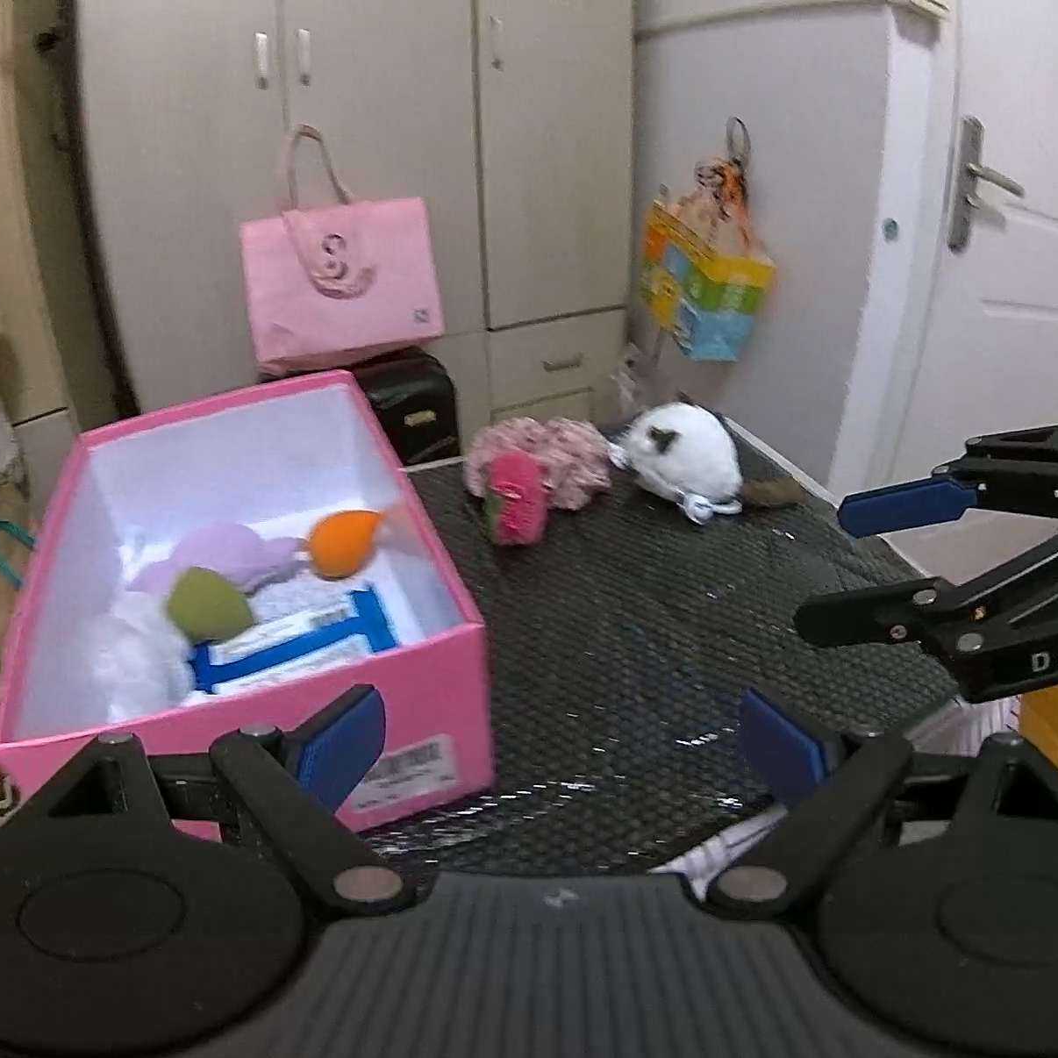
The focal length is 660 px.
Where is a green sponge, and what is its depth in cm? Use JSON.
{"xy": [208, 607], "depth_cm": 33.1}
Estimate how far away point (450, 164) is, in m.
1.051
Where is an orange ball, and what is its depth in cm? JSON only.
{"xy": [339, 540], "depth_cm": 40.6}
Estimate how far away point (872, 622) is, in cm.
17.8
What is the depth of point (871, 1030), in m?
0.038
